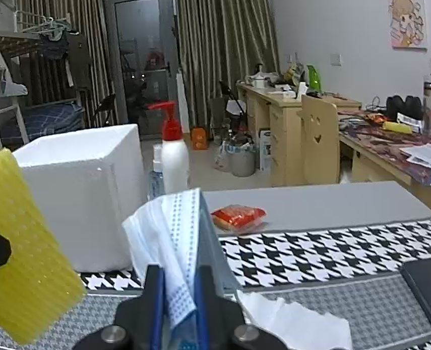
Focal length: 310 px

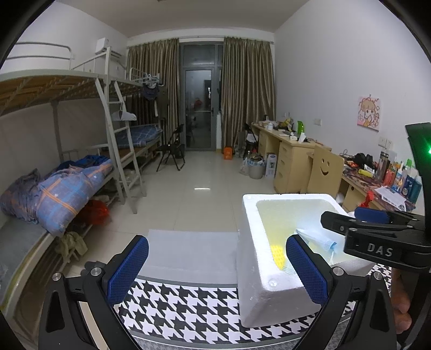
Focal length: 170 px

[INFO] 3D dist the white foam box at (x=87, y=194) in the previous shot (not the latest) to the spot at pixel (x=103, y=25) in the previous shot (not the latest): 380 cm
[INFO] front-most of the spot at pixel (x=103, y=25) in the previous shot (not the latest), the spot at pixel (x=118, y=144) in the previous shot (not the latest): the spot at pixel (x=118, y=144) in the previous shot (not the latest)
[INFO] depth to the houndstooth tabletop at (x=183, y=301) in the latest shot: 24 cm
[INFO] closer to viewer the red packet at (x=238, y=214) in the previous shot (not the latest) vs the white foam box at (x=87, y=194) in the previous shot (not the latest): the white foam box
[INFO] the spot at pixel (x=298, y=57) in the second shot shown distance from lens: 187 cm
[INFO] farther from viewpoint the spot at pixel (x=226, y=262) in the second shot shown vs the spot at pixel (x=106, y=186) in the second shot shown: the spot at pixel (x=106, y=186) in the second shot shown
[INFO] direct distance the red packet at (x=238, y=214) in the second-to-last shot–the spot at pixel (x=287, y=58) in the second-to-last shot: 323 cm
